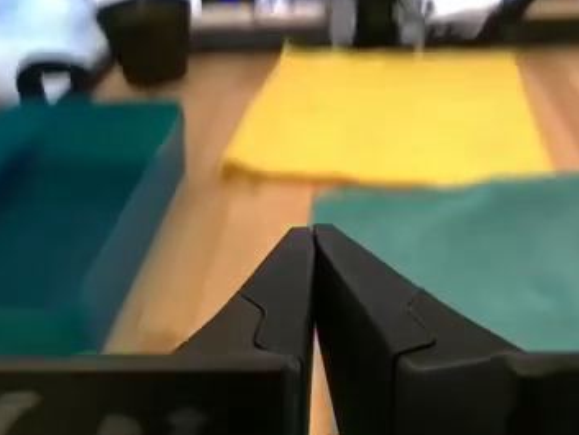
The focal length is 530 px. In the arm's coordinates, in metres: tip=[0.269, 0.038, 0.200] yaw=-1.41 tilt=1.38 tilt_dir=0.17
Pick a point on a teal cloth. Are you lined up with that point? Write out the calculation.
Teal cloth: at (569, 258)
Spot straight below the gripper: below the picture
Offset right in the picture ≈ 0.201 m
Offset up in the picture ≈ 0.207 m
Picture right, in the arm's axes = (cos(yaw), sin(yaw)) = (cos(-1.41), sin(-1.41)) = (0.160, -0.987)
Picture up, in the arm's axes = (-sin(yaw), cos(yaw)) = (0.987, 0.160)
Move = offset right × picture right + offset up × picture up = 0.201 × (0.160, -0.987) + 0.207 × (0.987, 0.160) = (0.236, -0.165) m
Target = tip + move = (0.269, 0.038) + (0.236, -0.165) = (0.505, -0.127) m
Distance to move = √(0.236² + (-0.165)²) = 0.288 m
Lined up (within 0.02 m)? 0.288 ≥ 0.02, so no
